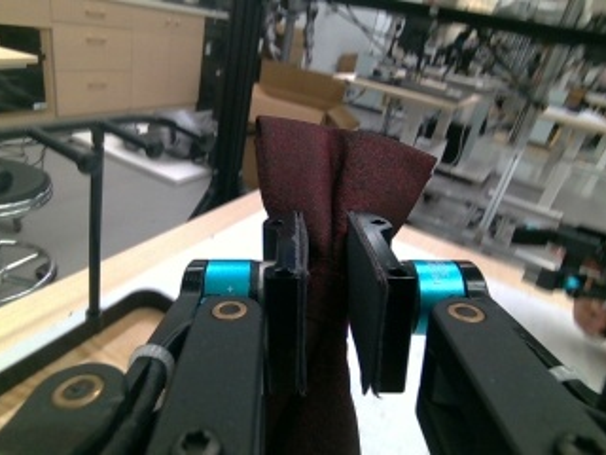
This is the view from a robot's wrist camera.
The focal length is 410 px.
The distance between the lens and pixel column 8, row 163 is 109.5 centimetres.
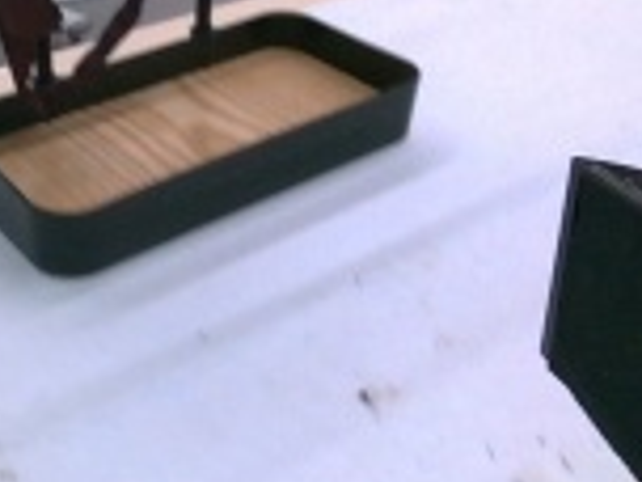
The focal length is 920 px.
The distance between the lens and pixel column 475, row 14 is 56.2 centimetres.
